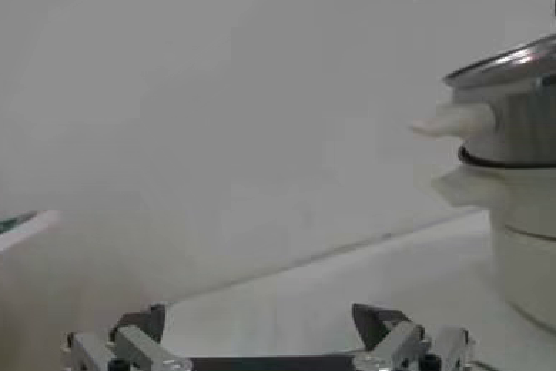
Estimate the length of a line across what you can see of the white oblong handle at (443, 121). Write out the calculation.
Real span ~ 6.3 cm
Endpoints: (413, 123), (495, 120)
Span in the image = sqrt((495 - 413)**2 + (123 - 120)**2) = 82 px
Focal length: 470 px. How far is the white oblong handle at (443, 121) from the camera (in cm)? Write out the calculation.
Distance = focal length * real span / span in the image = 470 * 6.3 / 82 = 36.1 cm
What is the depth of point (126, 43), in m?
0.702
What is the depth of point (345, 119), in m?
0.687
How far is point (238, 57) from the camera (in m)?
0.687
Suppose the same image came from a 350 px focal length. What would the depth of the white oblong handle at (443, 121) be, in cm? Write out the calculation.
Distance = focal length * real span / span in the image = 350 * 6.3 / 82 = 26.9 cm
